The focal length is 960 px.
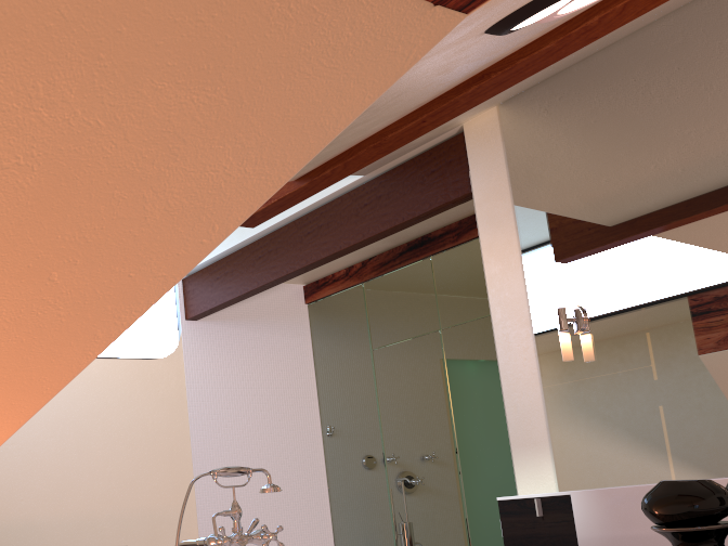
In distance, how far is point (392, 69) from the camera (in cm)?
148

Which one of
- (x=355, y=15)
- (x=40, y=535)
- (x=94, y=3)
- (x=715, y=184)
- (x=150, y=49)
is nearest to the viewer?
(x=94, y=3)

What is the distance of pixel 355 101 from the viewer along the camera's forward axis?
58.9 inches

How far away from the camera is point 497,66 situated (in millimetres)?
2854

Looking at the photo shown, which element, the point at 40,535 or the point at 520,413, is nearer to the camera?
the point at 520,413

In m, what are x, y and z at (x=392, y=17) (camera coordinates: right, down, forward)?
(0.04, -0.36, 1.41)

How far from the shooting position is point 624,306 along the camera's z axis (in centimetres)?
366

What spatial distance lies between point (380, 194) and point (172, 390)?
2.20 m

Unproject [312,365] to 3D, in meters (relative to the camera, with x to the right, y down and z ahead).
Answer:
(-0.37, 0.68, 6.97)

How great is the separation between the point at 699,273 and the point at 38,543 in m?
3.96

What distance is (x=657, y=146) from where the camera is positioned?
3.63 m

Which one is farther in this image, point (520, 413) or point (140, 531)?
point (140, 531)

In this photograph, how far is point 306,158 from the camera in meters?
1.54

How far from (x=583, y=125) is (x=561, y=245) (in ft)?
1.55

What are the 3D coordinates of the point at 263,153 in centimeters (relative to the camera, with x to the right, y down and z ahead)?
(-15, -18, 149)

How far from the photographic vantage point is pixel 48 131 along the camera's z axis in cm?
130

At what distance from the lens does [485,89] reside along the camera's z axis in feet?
9.64

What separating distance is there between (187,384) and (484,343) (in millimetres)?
2002

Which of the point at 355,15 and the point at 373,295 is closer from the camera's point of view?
the point at 355,15

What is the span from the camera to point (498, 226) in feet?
13.9

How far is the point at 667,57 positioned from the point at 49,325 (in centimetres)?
278

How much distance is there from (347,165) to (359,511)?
3645mm

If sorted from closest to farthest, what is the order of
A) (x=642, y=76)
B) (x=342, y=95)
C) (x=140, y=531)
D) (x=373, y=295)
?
(x=342, y=95) < (x=642, y=76) < (x=140, y=531) < (x=373, y=295)
